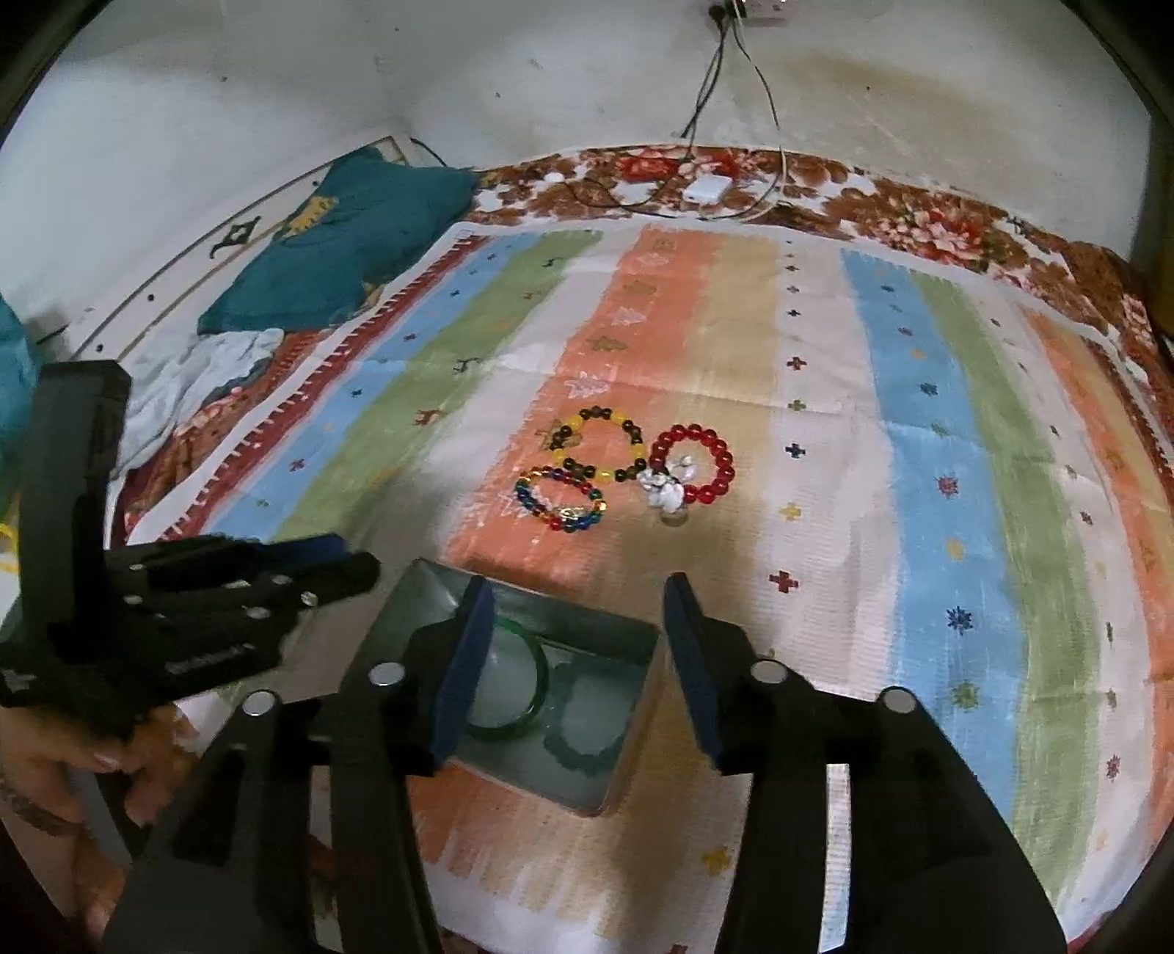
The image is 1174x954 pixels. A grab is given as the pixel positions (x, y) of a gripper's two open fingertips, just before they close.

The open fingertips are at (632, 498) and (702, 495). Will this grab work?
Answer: Yes

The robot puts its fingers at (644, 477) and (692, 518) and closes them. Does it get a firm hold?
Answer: No

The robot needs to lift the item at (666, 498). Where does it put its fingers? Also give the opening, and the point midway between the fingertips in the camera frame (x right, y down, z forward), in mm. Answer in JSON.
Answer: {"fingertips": [[635, 490], [701, 494]], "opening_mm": 48, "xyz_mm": [59, 9, 316]}

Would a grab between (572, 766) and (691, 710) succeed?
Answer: Yes

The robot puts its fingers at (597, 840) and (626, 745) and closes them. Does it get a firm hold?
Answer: No

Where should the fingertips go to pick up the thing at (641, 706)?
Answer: [[574, 759], [652, 825]]

